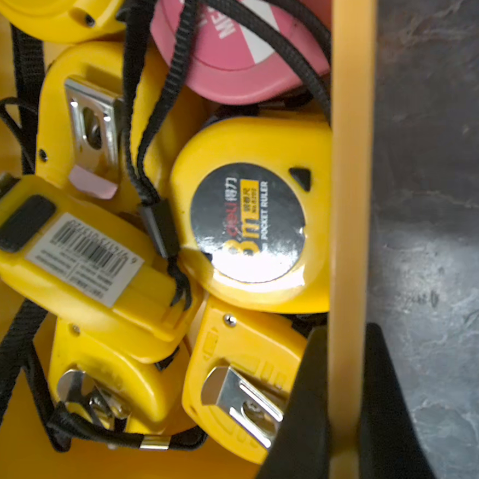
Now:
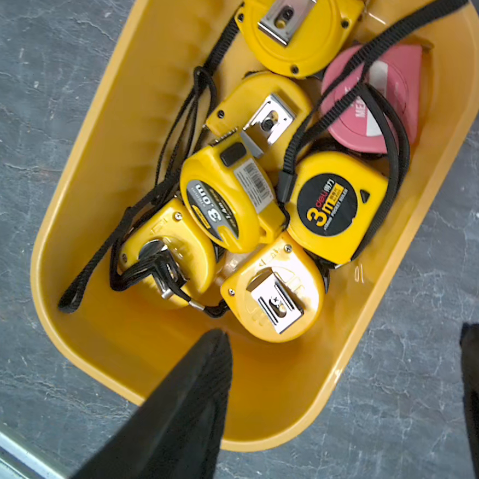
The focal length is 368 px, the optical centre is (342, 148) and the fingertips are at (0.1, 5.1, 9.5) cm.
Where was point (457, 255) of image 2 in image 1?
out of view
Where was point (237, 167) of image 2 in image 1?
[36, 243]
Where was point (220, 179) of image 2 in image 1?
[17, 278]
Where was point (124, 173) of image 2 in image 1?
out of view
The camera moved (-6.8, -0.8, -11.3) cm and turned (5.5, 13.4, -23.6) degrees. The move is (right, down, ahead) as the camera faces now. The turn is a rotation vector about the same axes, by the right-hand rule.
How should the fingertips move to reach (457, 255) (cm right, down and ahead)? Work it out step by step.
Same point in image 1: out of view, so can't triangulate
Depth ~ 23.7 cm
Right of the camera ~ 7.5 cm
Down from the camera ~ 6.4 cm
Offset = (right, down, depth) - fingertips = (7.5, 6.4, 23.7) - (0.1, 5.1, 9.5) = (7.4, 1.3, 14.2) cm
Is that point where the fingertips would close? no
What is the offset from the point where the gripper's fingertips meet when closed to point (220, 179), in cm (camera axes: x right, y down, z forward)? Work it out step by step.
Same point in image 1: (17, 278)
Lens distortion: small
With the camera's turn undone = (17, 278) rotated by (-5.5, -13.4, 23.6) degrees = (-240, 152)
Shift in x = -240 - 220 = -460 px
Pixels from centre = -240 - 342 = -582 px
Depth = (focal length * move right - pixels from centre * move ahead) / shift = (368 * (-6.8) - (-582) * (-11.3)) / (-460) = (-2502.4 - 6576.6) / (-460) = -9079 / (-460) = 19.7 cm
Right of the camera = (x - centre x) * depth / focal length = (220 - 342) * 19.7 / 368 = -6.5 cm
Down from the camera = (y - centre y) * depth / focal length = (179 - 148) * 19.7 / 368 = 1.7 cm
Offset = (right, down, depth) - fingertips = (-6.5, 1.7, 19.7) - (0.1, 5.1, 9.5) = (-6.6, -3.4, 10.2) cm
Is that point where the fingertips would close? no
